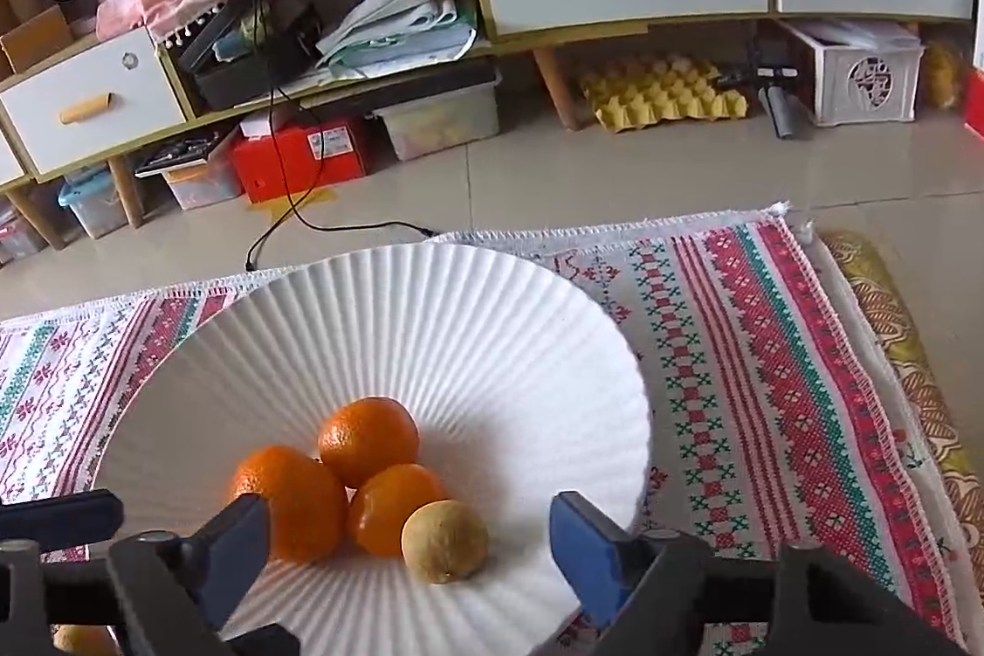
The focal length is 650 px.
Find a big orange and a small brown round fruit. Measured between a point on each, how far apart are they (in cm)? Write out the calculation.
Big orange: at (306, 499), depth ≈ 21.2 cm
Small brown round fruit: at (441, 538), depth ≈ 19.0 cm
Offset across the image ≈ 4.5 cm
Depth offset = 21.2 - 19.0 = 2.2 cm
Distance = √(offset across the image² + depth offset²) = √(4.5² + 2.2²) = 5.0 cm
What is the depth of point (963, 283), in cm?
63.8
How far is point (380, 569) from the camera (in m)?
0.221
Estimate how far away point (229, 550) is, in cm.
10.5
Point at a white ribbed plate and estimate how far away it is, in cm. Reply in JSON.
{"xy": [524, 392], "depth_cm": 24.3}
